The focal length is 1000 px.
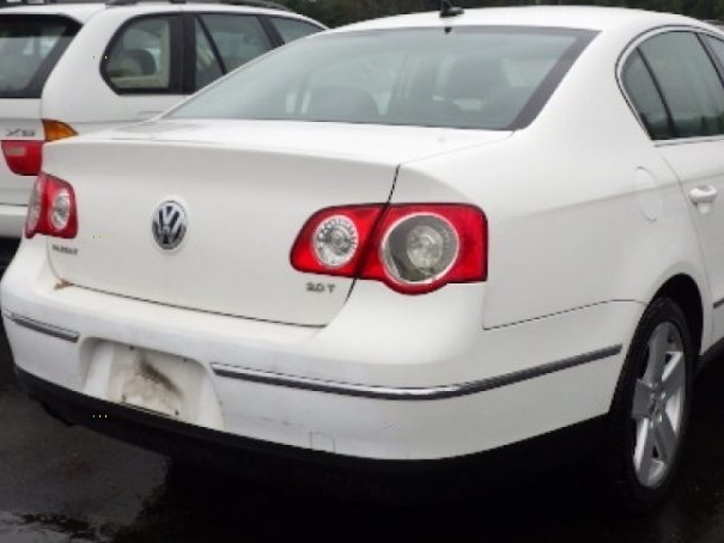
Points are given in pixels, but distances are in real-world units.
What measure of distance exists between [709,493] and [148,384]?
1876 millimetres

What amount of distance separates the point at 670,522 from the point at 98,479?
1927mm

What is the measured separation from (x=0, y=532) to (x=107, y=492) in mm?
382

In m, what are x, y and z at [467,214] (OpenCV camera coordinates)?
(0.26, -0.14, 2.42)

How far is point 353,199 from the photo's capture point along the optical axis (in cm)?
247

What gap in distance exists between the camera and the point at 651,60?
348cm

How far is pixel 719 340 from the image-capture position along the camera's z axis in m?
3.64

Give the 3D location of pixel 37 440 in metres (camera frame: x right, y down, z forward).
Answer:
(-1.23, 0.64, 3.91)

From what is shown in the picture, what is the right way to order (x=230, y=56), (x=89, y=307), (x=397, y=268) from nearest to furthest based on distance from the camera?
(x=397, y=268)
(x=89, y=307)
(x=230, y=56)

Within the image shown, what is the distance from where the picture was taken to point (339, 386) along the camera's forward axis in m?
2.39

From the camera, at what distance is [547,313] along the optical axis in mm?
2573

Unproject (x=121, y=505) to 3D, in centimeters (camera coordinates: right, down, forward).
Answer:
(-78, 76, 334)

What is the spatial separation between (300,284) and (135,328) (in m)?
0.51

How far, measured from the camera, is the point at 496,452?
8.28 ft

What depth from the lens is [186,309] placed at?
2712 millimetres

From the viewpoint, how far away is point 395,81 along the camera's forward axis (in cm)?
335

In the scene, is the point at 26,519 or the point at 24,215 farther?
the point at 24,215

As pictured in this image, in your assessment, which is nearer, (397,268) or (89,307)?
(397,268)

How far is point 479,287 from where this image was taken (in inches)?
94.8

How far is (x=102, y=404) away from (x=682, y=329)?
180cm

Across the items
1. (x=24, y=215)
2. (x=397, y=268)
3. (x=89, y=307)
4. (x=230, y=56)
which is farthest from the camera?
(x=230, y=56)

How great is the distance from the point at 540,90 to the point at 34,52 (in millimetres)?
3459
